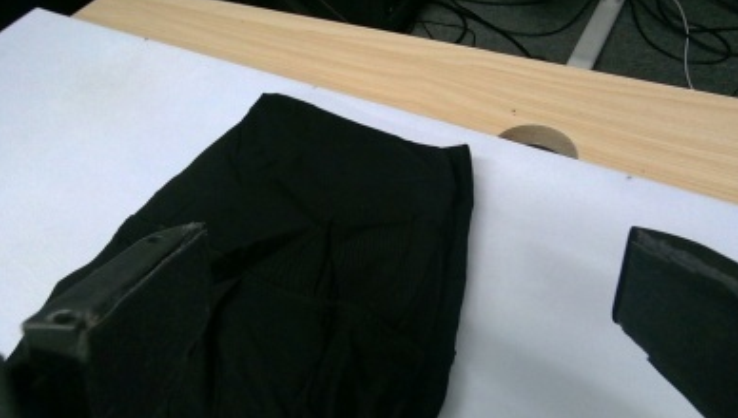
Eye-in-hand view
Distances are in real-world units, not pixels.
(1) Let me check the distance from the point at (x=659, y=341) to the point at (x=537, y=354).
Solution: 0.090 m
(2) How far does the point at (x=474, y=327) sit from the point at (x=373, y=244)?
Solution: 0.055 m
(3) For this image, determine the depth of the point at (x=396, y=99).
Solution: 0.297 m
(4) Need to know how much deeper the point at (x=474, y=327) is than the point at (x=659, y=341).
Solution: 0.095 m
(5) How far from the camera would you say the point at (x=373, y=244) is?
Solution: 0.183 m
(6) How far away from the viewer does the point at (x=651, y=261) sit?
Solution: 0.078 m
(7) Find the depth of the point at (x=278, y=44).
Solution: 0.368 m
